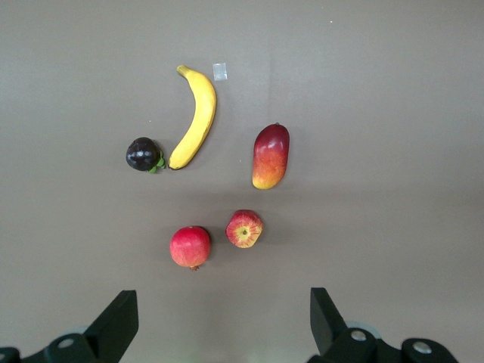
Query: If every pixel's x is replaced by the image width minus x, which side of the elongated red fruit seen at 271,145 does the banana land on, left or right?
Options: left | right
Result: right
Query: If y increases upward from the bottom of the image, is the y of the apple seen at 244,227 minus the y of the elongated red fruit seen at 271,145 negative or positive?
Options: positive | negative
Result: negative
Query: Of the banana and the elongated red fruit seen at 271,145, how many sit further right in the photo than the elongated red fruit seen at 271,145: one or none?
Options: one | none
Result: none
